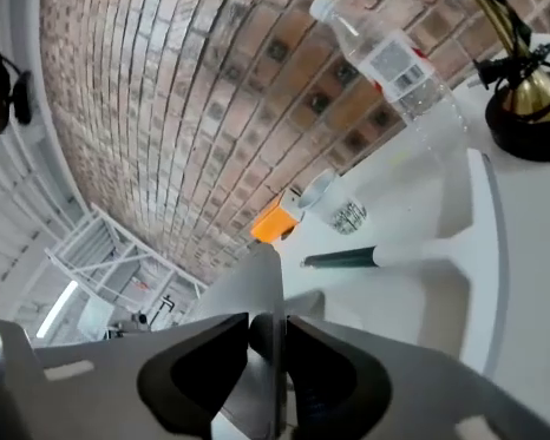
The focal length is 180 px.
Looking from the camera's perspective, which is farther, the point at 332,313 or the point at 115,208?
the point at 115,208

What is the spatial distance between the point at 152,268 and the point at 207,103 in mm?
2317

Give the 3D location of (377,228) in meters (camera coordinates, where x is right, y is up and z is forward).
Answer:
(0.135, -0.010, 0.218)

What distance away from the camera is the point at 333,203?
0.224 metres

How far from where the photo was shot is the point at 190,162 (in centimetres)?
55.7

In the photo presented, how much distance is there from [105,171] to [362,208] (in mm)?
1270

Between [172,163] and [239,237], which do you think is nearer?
[172,163]

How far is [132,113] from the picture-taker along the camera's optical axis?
1.539ft

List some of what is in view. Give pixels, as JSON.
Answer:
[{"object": "clear water bottle", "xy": [384, 50]}]

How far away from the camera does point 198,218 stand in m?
0.785

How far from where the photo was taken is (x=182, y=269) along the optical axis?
58.40 inches

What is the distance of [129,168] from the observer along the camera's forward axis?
0.690m

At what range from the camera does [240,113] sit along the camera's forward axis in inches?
15.63

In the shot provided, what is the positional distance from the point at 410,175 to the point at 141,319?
47.2cm

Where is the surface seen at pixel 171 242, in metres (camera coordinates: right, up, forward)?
(-0.713, -0.150, 1.119)

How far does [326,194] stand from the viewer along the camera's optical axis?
218 mm

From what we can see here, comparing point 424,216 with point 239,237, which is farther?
point 239,237

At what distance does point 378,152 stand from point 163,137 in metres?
0.629
